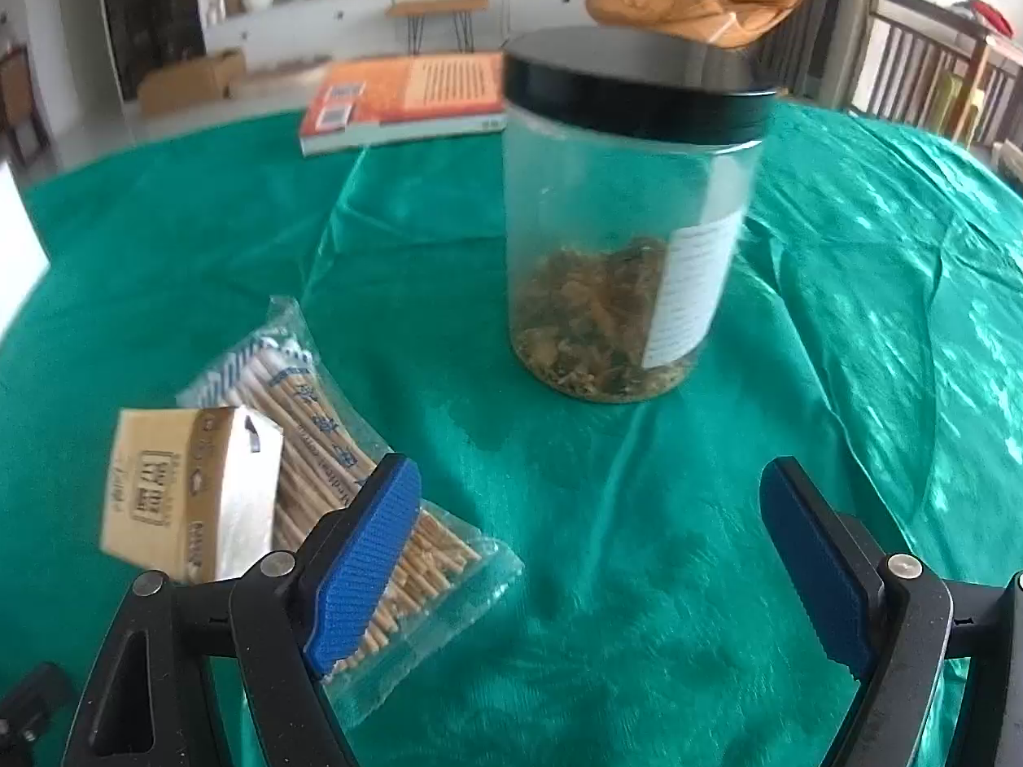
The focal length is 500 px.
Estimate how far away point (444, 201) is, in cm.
27.3
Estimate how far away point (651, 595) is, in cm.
13.1
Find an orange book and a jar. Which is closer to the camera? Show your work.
Orange book: at (413, 97), depth ~ 34.0 cm
Jar: at (631, 148), depth ~ 11.7 cm
Comparison: 11.7 < 34.0
Closer: jar
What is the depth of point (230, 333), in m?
0.190
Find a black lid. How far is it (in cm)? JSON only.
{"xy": [626, 82], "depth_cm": 10.4}
